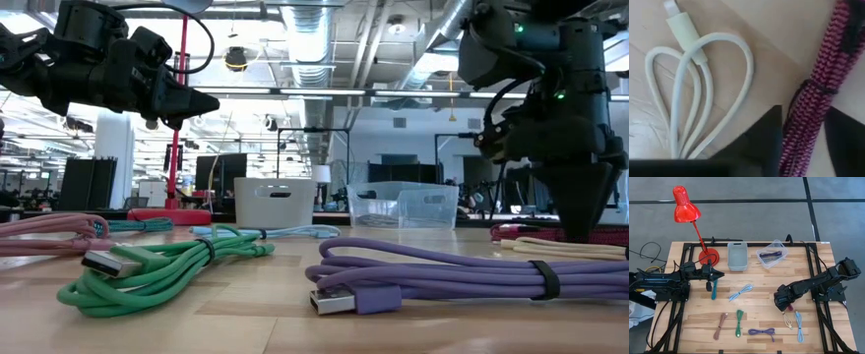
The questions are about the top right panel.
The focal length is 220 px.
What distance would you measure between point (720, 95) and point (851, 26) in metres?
0.069

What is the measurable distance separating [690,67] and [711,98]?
1.8 centimetres

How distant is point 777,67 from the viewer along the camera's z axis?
10.3 cm

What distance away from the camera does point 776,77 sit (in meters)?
0.105

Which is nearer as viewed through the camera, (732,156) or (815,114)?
(732,156)

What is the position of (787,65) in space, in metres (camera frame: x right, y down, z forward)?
(0.019, -0.011, 0.102)

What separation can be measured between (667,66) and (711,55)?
2.3cm

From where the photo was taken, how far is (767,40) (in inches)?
3.88

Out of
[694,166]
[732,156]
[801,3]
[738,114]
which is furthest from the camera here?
[738,114]

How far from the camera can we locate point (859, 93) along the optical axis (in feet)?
0.331

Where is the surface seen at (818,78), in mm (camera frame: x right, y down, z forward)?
(31, -4, 90)

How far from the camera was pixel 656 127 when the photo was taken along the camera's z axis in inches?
5.05

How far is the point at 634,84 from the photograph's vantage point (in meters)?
0.120

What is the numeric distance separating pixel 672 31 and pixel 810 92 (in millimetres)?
68

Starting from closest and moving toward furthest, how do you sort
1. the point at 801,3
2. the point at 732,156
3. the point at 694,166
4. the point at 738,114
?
1. the point at 694,166
2. the point at 732,156
3. the point at 801,3
4. the point at 738,114

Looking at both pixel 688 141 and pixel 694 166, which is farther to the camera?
pixel 688 141

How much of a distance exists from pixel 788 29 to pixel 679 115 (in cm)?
7.2

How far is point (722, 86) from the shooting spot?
4.40 inches

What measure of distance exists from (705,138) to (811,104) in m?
0.062

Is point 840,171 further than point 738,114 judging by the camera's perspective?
No

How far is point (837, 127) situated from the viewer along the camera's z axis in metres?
0.082

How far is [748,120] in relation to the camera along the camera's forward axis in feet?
0.385

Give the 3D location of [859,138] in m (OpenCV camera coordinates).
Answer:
(0.037, 0.016, 0.068)
